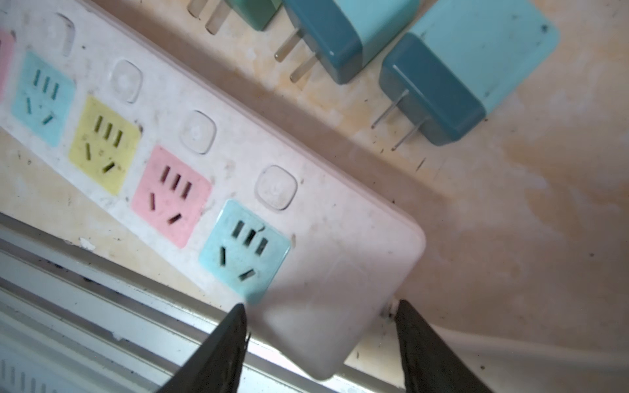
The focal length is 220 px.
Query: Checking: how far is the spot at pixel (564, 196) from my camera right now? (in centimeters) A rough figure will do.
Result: From where the picture was taken, the spot at pixel (564, 196) is about 10 centimeters away.
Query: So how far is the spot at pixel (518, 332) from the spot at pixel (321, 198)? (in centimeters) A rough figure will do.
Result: The direct distance between the spot at pixel (518, 332) and the spot at pixel (321, 198) works out to 11 centimeters.
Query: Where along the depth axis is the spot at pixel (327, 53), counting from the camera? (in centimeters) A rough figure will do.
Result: The distance from the camera to the spot at pixel (327, 53) is 9 centimeters.
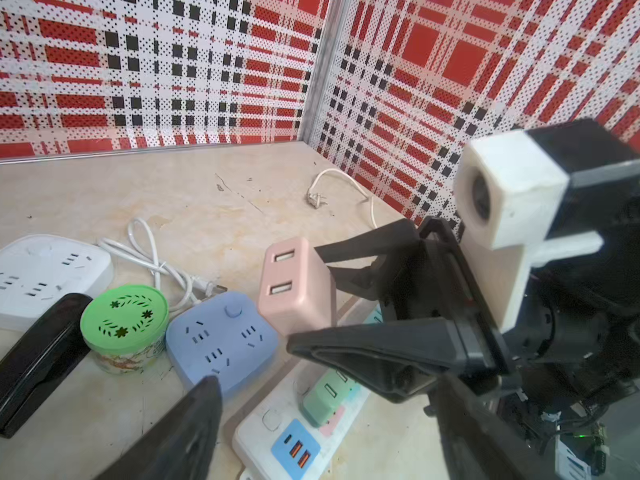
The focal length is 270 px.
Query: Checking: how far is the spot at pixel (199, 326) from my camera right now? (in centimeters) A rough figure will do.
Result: From where the picture was taken, the spot at pixel (199, 326) is about 30 centimeters away.
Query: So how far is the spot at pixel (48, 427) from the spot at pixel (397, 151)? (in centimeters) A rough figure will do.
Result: The direct distance between the spot at pixel (48, 427) and the spot at pixel (397, 151) works out to 76 centimeters.
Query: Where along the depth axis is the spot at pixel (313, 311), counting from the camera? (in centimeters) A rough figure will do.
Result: The distance from the camera to the spot at pixel (313, 311) is 12 centimeters.
